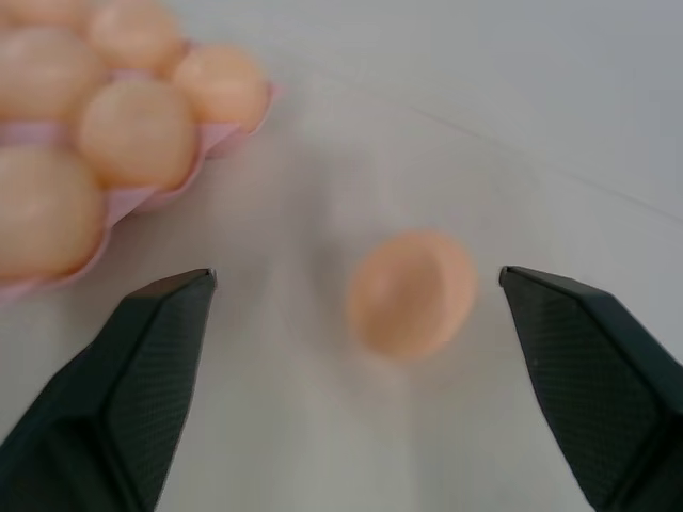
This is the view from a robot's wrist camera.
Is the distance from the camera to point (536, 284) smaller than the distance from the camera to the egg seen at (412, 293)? Yep
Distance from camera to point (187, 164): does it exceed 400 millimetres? Nope
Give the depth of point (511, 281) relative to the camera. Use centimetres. 10.1 centimetres
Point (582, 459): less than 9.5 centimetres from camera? Yep
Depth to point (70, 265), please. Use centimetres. 13.6 centimetres
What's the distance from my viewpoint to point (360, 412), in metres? 0.134 metres
